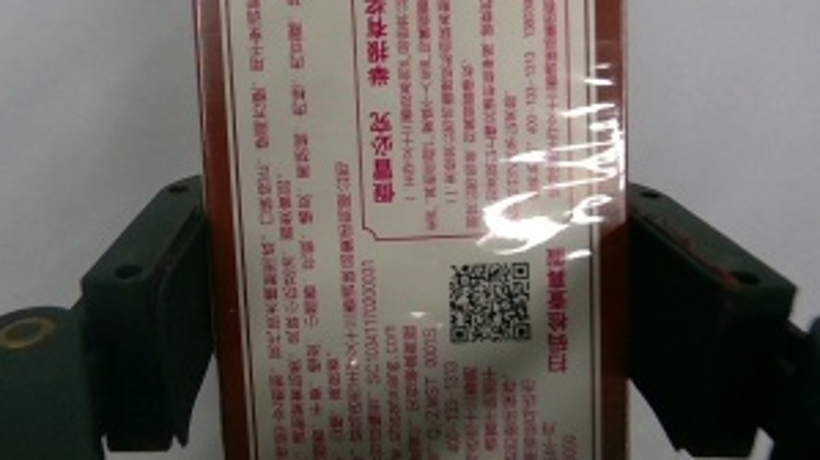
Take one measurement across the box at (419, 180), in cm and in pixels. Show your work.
True span ≈ 5.1 cm
Edges: (207, 180), (623, 180)
Apparent span = 623 − 207 = 416 px
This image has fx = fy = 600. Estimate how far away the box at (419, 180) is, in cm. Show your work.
Depth = focal length × true span / apparent span = 600 × 5.1 / 416 = 7.4 cm
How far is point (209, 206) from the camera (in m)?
0.07
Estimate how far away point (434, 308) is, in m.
0.07
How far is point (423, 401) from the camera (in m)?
0.07
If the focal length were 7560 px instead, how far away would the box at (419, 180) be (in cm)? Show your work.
Depth = focal length × true span / apparent span = 7560 × 5.1 / 416 = 92.7 cm
